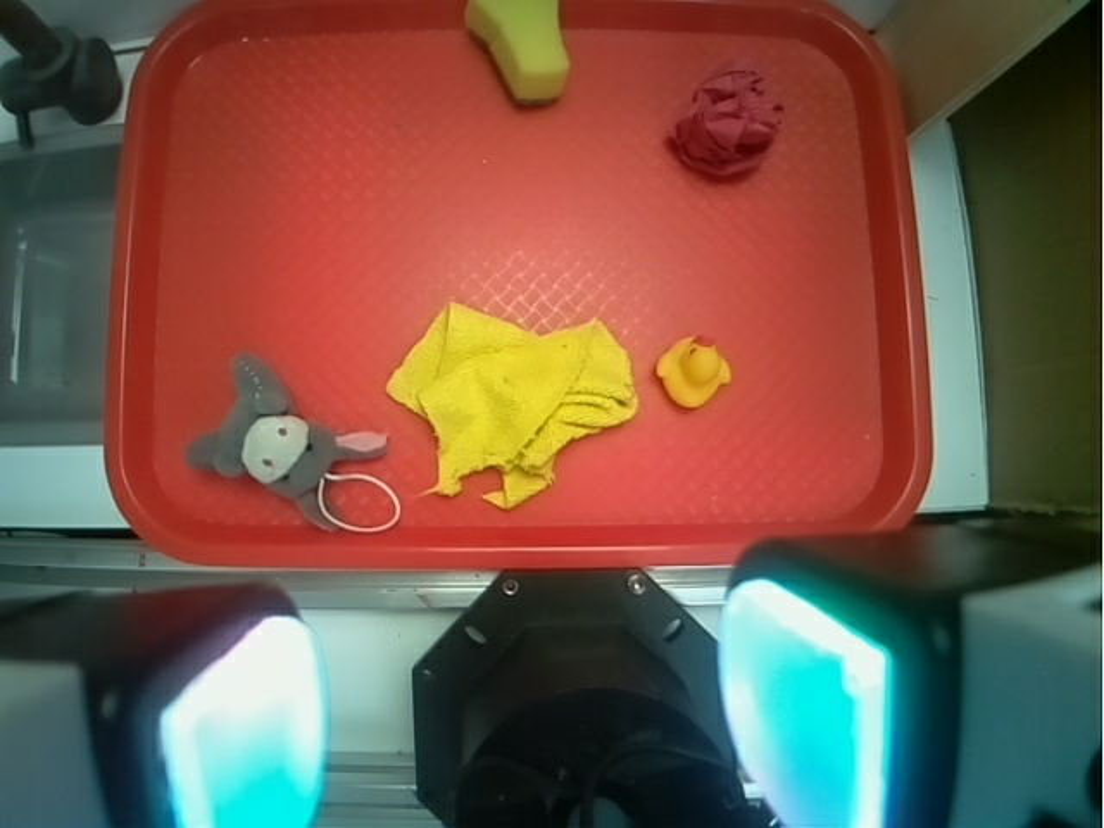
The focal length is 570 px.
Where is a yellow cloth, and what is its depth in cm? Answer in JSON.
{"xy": [513, 397], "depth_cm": 26.4}
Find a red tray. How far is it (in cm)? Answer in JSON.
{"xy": [156, 209], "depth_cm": 28.4}
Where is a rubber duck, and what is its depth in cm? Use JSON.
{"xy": [692, 370], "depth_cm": 26.5}
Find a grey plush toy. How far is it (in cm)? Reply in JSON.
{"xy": [268, 444], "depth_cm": 23.9}
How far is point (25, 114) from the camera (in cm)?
27.3
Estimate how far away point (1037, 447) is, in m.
0.28
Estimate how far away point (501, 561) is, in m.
0.27
